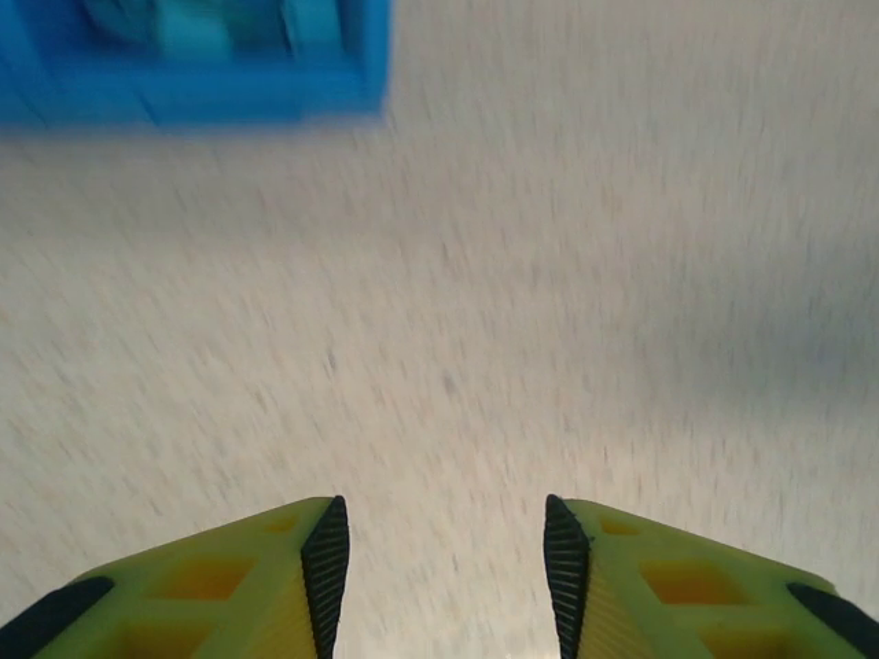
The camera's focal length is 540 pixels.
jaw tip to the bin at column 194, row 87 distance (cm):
22.5
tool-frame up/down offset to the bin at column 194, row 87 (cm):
6.2 up
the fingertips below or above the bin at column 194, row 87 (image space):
below
